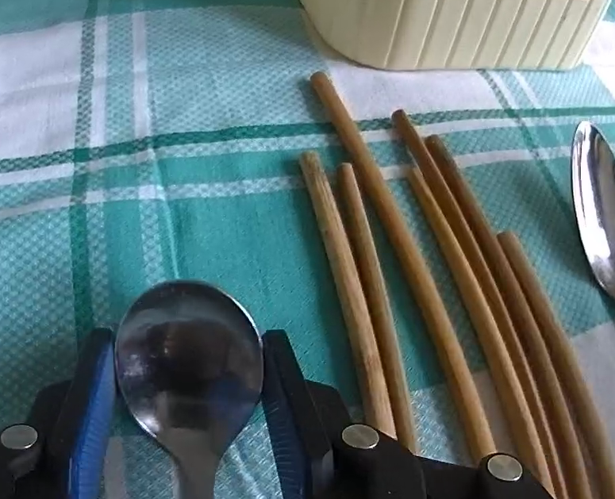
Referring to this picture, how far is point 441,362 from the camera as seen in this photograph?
135 millimetres

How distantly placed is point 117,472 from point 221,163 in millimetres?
101

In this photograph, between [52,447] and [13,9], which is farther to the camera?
[13,9]

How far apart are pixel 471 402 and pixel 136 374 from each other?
8.9 centimetres

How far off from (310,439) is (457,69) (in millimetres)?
180

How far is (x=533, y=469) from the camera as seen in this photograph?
0.394 feet

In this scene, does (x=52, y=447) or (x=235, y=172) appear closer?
(x=52, y=447)

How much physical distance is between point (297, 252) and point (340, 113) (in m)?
0.058

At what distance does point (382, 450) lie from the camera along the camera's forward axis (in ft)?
0.260

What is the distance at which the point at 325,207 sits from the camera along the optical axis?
15.2cm

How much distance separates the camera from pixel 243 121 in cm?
16.8

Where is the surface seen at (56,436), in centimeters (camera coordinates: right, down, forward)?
(-4.0, 3.2, 7.0)

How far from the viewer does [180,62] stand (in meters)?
0.180

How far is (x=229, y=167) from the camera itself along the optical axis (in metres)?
0.157

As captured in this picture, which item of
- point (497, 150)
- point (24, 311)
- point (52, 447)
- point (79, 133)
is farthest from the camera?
point (497, 150)

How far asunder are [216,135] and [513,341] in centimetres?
11.9

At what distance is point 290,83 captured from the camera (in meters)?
0.183

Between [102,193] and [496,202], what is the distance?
13.6cm

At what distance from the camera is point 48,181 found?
14.3 centimetres

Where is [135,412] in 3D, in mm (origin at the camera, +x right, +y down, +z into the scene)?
(-39, 39, 105)

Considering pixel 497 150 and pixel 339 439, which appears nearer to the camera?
pixel 339 439

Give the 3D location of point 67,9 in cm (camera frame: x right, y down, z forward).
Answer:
(-10.8, -11.4, 19.1)

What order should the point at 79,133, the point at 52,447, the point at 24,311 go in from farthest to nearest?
the point at 79,133 → the point at 24,311 → the point at 52,447
